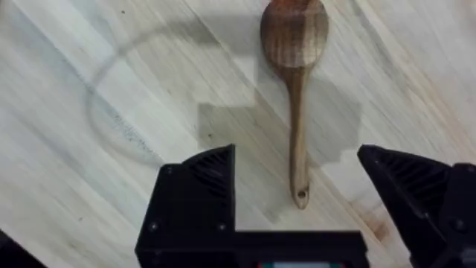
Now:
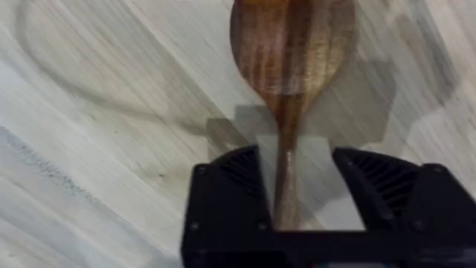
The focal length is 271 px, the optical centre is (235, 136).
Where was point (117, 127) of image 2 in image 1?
[184, 99]
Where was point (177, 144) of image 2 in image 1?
[223, 111]
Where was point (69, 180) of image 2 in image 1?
[143, 142]
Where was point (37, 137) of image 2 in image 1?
[127, 107]
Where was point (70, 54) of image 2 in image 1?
[161, 49]
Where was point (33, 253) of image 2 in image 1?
[98, 214]
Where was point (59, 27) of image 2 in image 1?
[158, 33]
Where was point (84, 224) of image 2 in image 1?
[146, 182]
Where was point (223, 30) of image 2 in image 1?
[256, 33]
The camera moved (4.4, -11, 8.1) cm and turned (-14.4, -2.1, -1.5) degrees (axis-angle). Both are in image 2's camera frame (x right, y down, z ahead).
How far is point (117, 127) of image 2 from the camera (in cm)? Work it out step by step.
In image 1: (184, 99)
Lens distortion: small
With the camera's turn undone = (184, 99) rotated by (14.4, 2.1, 1.5) degrees = (193, 25)
Disparity in y = 25 − 127 = -102 px
Pixels from centre = 25 − 136 = -111 px
Depth = (focal length × move down − pixels from centre × move ahead) / disparity = (271 × (-11) − (-111) × 8.1) / (-102) = (-2981 − (-899.1)) / (-102) = -2081.9 / (-102) = 20.4 cm
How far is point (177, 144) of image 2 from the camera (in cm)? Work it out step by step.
In image 1: (223, 111)
Lens distortion: small
With the camera's turn undone = (223, 111) rotated by (14.4, 2.1, 1.5) degrees = (234, 39)
Disparity in y = 39 − 144 = -105 px
Pixels from centre = 39 − 136 = -97 px
Depth = (focal length × move down − pixels from centre × move ahead) / disparity = (271 × (-11) − (-97) × 8.1) / (-105) = (-2981 − (-785.7)) / (-105) = -2195.3 / (-105) = 20.9 cm
